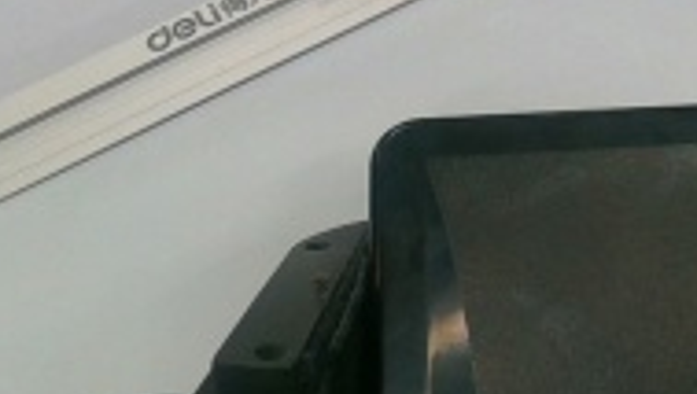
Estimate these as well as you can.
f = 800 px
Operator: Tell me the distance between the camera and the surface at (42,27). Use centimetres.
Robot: 16.9 cm or so.
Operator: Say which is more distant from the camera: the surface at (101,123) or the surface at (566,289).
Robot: The more distant is the surface at (101,123).
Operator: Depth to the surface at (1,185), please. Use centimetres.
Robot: I'd estimate 13.9 cm.
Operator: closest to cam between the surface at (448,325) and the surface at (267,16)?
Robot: It looks like the surface at (448,325) is nearer.
